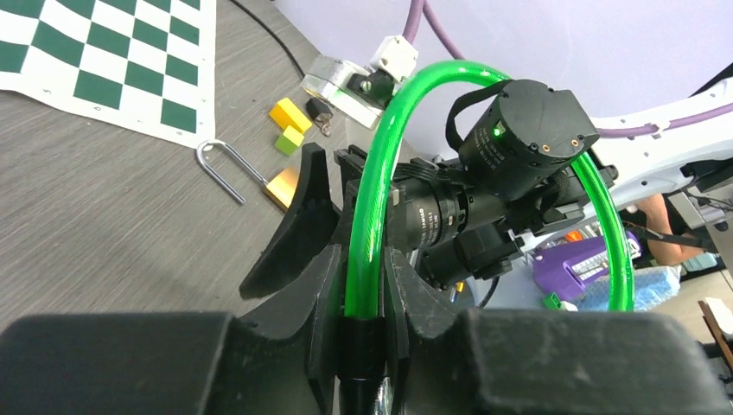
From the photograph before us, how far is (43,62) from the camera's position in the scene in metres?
0.334

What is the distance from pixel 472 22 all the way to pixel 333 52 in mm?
261

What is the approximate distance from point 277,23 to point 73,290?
0.528 metres

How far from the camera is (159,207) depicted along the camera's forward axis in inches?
13.63

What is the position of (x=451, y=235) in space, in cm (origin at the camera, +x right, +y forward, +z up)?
(6.1, 26.6, -1.9)

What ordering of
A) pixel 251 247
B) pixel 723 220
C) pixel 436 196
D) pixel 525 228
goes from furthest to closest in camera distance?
pixel 723 220
pixel 251 247
pixel 525 228
pixel 436 196

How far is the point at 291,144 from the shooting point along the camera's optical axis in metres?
0.481

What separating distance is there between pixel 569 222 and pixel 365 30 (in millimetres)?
547

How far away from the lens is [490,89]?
0.715ft

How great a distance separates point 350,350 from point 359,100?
135mm

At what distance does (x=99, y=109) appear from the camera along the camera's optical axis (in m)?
0.351

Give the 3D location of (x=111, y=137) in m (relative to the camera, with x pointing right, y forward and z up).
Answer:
(-0.239, 0.347, 0.066)

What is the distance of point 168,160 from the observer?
376 millimetres

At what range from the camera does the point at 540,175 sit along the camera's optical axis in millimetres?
218

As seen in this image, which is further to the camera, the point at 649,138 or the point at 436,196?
the point at 649,138

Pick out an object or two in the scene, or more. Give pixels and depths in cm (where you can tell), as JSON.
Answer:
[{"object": "green cable lock", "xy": [363, 251]}, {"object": "yellow block", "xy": [290, 112], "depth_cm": 50.1}, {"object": "green block", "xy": [289, 138], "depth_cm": 47.7}, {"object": "chequered mat", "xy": [103, 61], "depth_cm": 37.7}, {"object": "brass padlock", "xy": [278, 186], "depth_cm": 44.2}]

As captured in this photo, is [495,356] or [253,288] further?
[253,288]

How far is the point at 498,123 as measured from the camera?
0.207m
